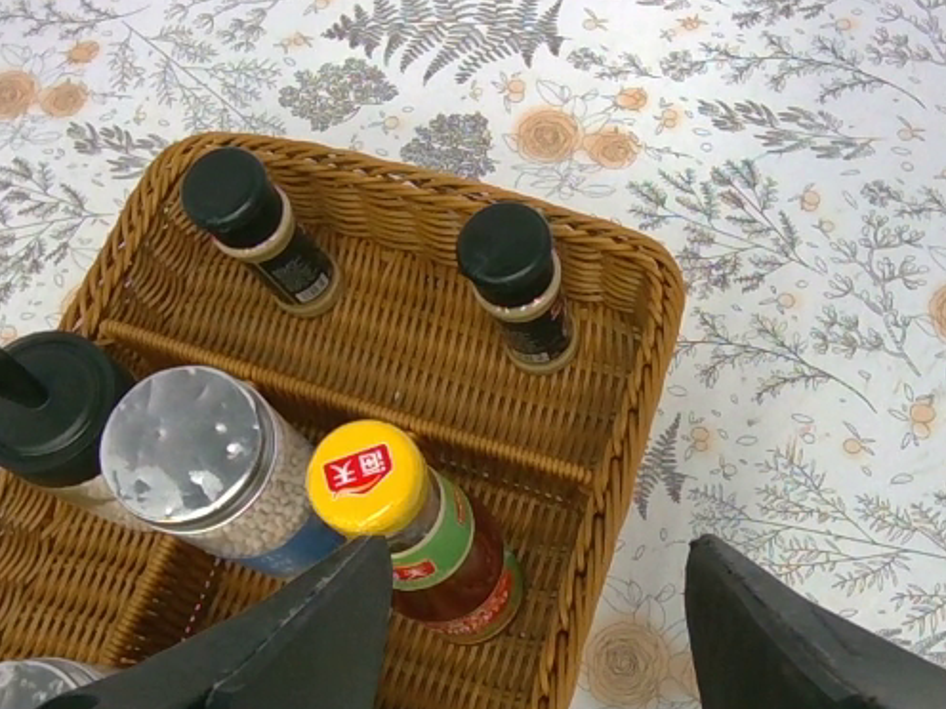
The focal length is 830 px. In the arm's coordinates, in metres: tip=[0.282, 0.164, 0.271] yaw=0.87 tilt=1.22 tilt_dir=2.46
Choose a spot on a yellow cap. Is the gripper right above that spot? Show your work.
Yellow cap: pixel (370, 473)
Going straight down, the gripper lands at: (574, 659)
Error right in the picture ≈ -0.051 m
Error up in the picture ≈ 0.037 m
Picture right, in the arm's axes = (cos(yaw), sin(yaw)) = (cos(0.87), sin(0.87)) = (0.645, 0.764)
Picture up, in the arm's axes = (-sin(yaw), cos(yaw)) = (-0.764, 0.645)
Move = error right × picture right + error up × picture up = -0.051 × (0.645, 0.764) + 0.037 × (-0.764, 0.645) = (-0.061, -0.015) m
New position = tip + move = (0.282, 0.164) + (-0.061, -0.015) = (0.221, 0.149) m
Distance to move = √((-0.061)² + (-0.015)²) = 0.063 m
Lined up (within 0.02 m)? 0.063 ≥ 0.02, so no
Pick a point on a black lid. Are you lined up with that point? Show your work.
Black lid: pixel (50, 387)
Going straight down, the gripper lands at: (574, 659)
Error right in the picture ≈ -0.208 m
Error up in the picture ≈ 0.102 m
Picture right, in the arm's axes = (cos(yaw), sin(yaw)) = (cos(0.87), sin(0.87)) = (0.645, 0.764)
Picture up, in the arm's axes = (-sin(yaw), cos(yaw)) = (-0.764, 0.645)
Move = error right × picture right + error up × picture up = -0.208 × (0.645, 0.764) + 0.102 × (-0.764, 0.645) = (-0.212, -0.093) m
New position = tip + move = (0.282, 0.164) + (-0.212, -0.093) = (0.070, 0.071) m
Distance to move = √((-0.212)² + (-0.093)²) = 0.232 m
Lined up (within 0.02 m)? 0.232 ≥ 0.02, so no
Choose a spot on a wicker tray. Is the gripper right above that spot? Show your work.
Wicker tray: pixel (39, 584)
Going straight down, the gripper lands at: (574, 659)
Error right in the picture ≈ -0.275 m
Error up in the picture ≈ 0.044 m
Picture right, in the arm's axes = (cos(yaw), sin(yaw)) = (cos(0.87), sin(0.87)) = (0.645, 0.764)
Picture up, in the arm's axes = (-sin(yaw), cos(yaw)) = (-0.764, 0.645)
Move = error right × picture right + error up × picture up = -0.275 × (0.645, 0.764) + 0.044 × (-0.764, 0.645) = (-0.211, -0.182) m
New position = tip + move = (0.282, 0.164) + (-0.211, -0.182) = (0.071, -0.018) m
Distance to move = √((-0.211)² + (-0.182)²) = 0.279 m
Lined up (within 0.02 m)? 0.279 ≥ 0.02, so no
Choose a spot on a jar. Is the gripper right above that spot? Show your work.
Jar: pixel (201, 454)
Going straight down, the gripper lands at: (574, 659)
Error right in the picture ≈ -0.121 m
Error up in the picture ≈ 0.059 m
Picture right, in the arm's axes = (cos(yaw), sin(yaw)) = (cos(0.87), sin(0.87)) = (0.645, 0.764)
Picture up, in the arm's axes = (-sin(yaw), cos(yaw)) = (-0.764, 0.645)
Move = error right × picture right + error up × picture up = -0.121 × (0.645, 0.764) + 0.059 × (-0.764, 0.645) = (-0.123, -0.054) m
New position = tip + move = (0.282, 0.164) + (-0.123, -0.054) = (0.159, 0.110) m
Distance to move = √((-0.123)² + (-0.054)²) = 0.134 m
Lined up (within 0.02 m)? 0.134 ≥ 0.02, so no
